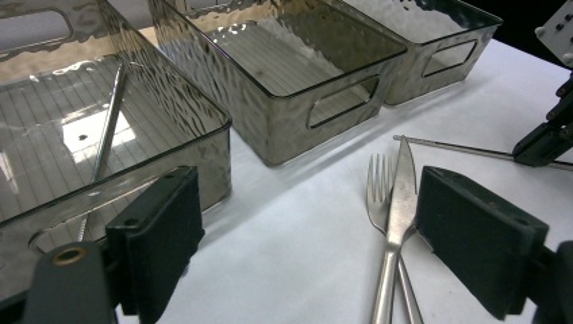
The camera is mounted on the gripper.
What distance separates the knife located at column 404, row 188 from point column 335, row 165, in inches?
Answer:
My estimate is 2.4in.
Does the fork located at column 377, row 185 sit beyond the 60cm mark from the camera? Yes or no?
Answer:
No
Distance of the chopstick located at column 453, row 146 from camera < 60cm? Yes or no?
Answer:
Yes
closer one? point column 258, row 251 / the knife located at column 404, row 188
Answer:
Point column 258, row 251, I think.
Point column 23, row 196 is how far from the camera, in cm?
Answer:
21.7cm from the camera.
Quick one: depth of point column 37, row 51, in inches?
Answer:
That's 12.0in.
